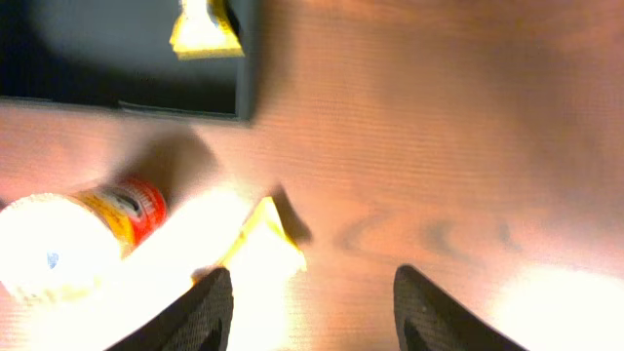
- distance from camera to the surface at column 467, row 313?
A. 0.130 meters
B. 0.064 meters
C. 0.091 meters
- B
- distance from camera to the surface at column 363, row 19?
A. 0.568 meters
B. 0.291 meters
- B
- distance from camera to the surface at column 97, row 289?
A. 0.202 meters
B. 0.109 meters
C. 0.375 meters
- A
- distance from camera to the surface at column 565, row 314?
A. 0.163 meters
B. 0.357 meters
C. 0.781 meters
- B
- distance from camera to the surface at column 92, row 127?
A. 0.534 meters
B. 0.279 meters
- B
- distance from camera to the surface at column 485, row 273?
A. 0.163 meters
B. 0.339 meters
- B
